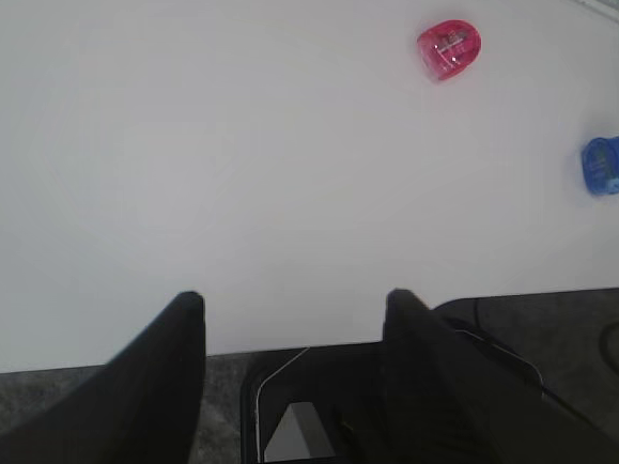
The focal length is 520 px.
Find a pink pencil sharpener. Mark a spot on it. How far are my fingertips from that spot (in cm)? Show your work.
Where the fingertips would meet: at (294, 328), depth ≈ 12.0 cm
Pink pencil sharpener: at (449, 46), depth ≈ 37.0 cm
Ahead = object depth - fingertip depth = 37.0 - 12.0 = 25.0 cm
Right of the fingertips ≈ 11.3 cm
Down from the fingertips ≈ -13.2 cm
Distance = √(ahead² + right² + down²) = √(25.0² + 11.3² + (-13.2)²) = 30.4 cm
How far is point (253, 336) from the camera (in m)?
0.340
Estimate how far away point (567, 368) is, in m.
1.088
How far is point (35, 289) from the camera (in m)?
0.329
